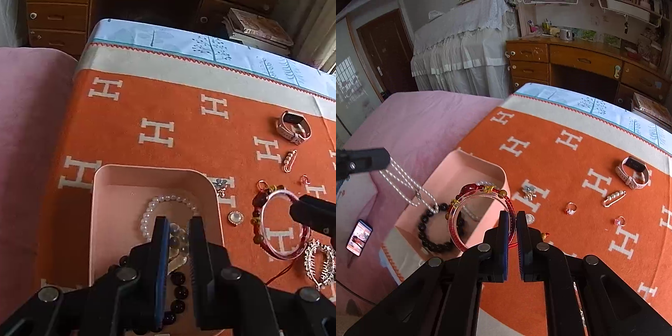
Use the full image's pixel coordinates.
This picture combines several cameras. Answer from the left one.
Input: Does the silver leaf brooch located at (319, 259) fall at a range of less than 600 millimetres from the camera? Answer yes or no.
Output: Yes.
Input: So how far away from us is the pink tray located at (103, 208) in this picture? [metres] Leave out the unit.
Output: 0.282
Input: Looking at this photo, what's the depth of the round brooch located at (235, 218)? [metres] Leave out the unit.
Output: 0.310
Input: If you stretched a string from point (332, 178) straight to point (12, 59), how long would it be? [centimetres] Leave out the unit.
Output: 76.0
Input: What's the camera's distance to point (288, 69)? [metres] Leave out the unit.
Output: 0.537
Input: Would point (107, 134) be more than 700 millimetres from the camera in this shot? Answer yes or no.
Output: No.
